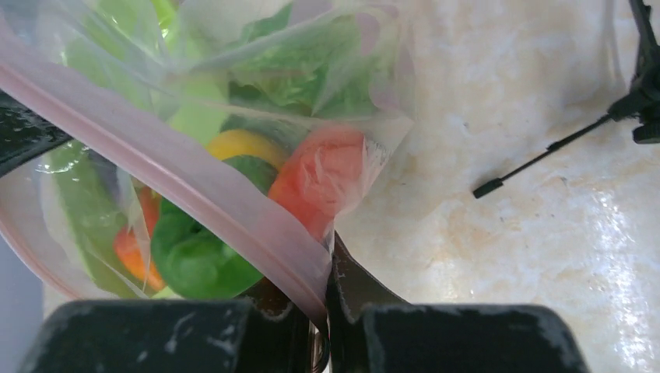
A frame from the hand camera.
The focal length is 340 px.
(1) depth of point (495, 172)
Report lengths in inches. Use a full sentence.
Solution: The range from the camera to point (495, 172) is 10.8 inches.
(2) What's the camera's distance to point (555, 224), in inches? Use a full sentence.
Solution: From the viewpoint of this photo, point (555, 224) is 10.0 inches away.
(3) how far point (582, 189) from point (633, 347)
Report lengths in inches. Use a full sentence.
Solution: Point (582, 189) and point (633, 347) are 4.4 inches apart.
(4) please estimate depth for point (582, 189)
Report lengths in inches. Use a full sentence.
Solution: The camera sees point (582, 189) at a depth of 9.7 inches.
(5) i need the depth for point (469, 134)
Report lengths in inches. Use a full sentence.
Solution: Measured from the camera, point (469, 134) is 11.2 inches away.
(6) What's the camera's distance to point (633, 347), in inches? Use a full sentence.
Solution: Along the camera's viewing axis, point (633, 347) is 9.1 inches out.
